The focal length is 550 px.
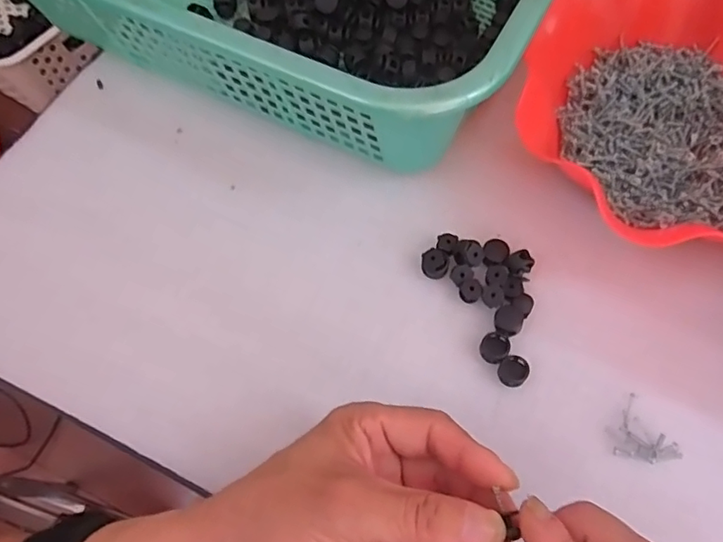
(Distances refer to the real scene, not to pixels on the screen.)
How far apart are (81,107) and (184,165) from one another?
0.089 metres

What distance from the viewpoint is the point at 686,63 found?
36.9 centimetres

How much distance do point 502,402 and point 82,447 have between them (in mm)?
1007

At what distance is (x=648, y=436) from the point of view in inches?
11.28

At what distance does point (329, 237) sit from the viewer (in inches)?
14.28

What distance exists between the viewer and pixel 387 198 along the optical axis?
1.195 feet

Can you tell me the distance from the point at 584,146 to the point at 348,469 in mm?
253

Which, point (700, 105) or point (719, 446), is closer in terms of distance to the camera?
point (719, 446)

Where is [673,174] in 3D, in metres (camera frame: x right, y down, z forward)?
(0.198, -0.060, 0.331)

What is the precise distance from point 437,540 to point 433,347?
137mm

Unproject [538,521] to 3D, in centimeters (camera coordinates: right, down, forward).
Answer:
(6.8, 9.5, 19.5)

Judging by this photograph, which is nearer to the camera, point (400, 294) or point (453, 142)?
point (400, 294)

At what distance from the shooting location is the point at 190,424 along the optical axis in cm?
32.2

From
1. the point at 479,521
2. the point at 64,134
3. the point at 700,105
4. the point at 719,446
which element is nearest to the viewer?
the point at 479,521

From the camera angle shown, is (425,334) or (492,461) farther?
(425,334)

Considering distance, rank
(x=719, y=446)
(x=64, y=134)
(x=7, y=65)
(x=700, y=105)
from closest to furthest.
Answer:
(x=719, y=446) → (x=700, y=105) → (x=64, y=134) → (x=7, y=65)

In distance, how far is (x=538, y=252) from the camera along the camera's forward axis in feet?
1.124

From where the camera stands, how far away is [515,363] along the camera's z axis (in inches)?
12.06

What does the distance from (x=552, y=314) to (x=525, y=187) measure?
9.2cm

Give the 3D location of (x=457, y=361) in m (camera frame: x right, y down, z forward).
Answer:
(0.058, 0.054, 0.316)

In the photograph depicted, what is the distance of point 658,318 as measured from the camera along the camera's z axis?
0.319 m

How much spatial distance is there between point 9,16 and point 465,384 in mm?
798

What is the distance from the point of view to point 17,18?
0.787m
